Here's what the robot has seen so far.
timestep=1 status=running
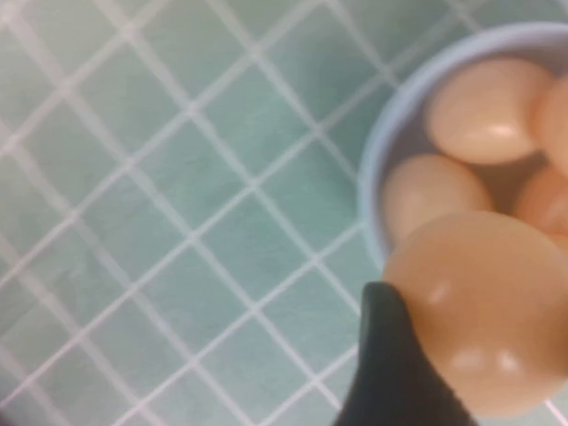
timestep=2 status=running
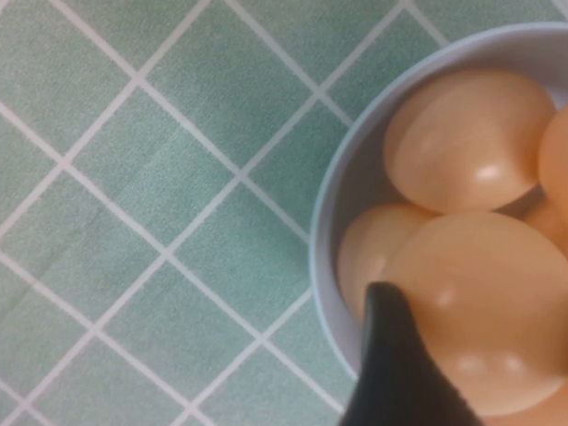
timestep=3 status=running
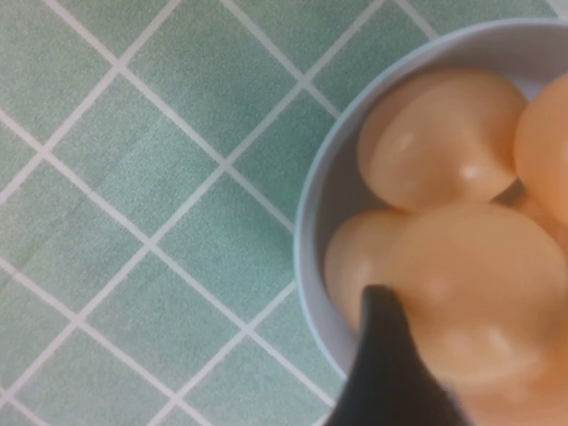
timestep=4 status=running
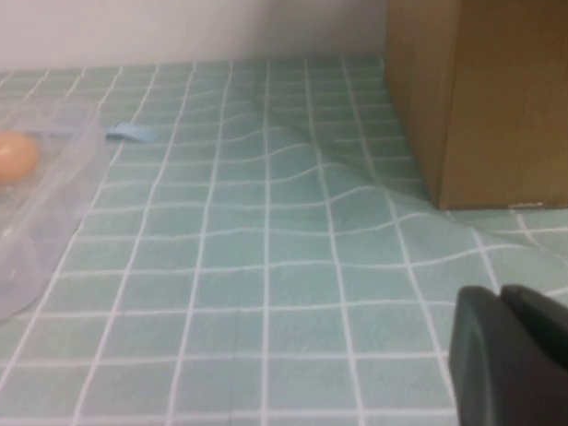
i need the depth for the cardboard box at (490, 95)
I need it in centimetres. 34.9 cm
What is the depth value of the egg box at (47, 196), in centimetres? 35.2 cm
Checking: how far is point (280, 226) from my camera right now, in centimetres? 39.7 cm
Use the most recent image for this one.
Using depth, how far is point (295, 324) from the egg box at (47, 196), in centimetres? 17.5 cm
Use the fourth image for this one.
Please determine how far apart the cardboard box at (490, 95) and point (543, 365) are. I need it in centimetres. 29.9 cm
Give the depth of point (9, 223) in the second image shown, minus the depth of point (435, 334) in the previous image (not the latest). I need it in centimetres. 9.0 cm
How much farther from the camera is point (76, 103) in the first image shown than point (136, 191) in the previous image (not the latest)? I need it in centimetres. 7.7 cm
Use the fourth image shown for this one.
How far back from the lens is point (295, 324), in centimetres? 31.9 cm
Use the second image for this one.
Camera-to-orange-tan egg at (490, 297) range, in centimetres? 11.3 cm
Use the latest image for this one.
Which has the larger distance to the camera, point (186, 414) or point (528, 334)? point (186, 414)
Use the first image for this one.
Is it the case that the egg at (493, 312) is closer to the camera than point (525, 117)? yes
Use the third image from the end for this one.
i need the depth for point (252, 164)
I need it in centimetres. 20.1 cm
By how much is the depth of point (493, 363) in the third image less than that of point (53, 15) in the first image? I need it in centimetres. 16.2 cm
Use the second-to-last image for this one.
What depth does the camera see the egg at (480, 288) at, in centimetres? 11.2 cm
